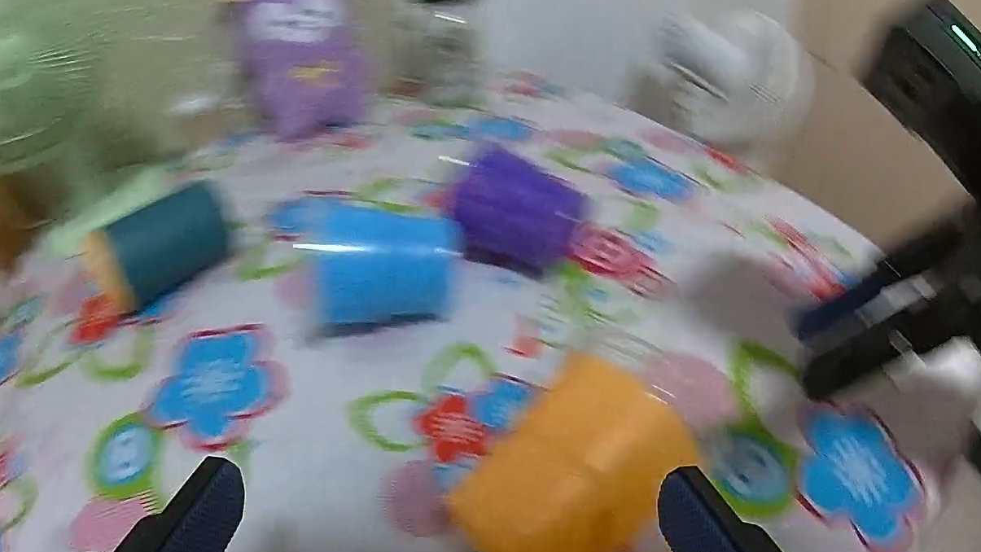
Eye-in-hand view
Horizontally in the camera view, the space between the white fan and the purple cup at (517, 215) lies on which side of the white fan, left or right? Answer: left
Which way do you tap the purple plush toy, right or left in this view, to close the gap between it and the white fan? Answer: right
With scissors working up from the picture's bottom, which of the white fan or the blue cup at (382, 266) do they reach first? Answer: the blue cup
Of right or left, which half of the picture lacks the purple plush toy? Answer: right
Suppose scene points in front of the lens get negative z values. Which object's z is the maximum of the two, the purple plush toy or the purple cup at (517, 215)? Answer: the purple cup
If paint floods the photo upward from the bottom, does the purple plush toy stay clear of it longer than the blue cup at (382, 266)? Answer: yes
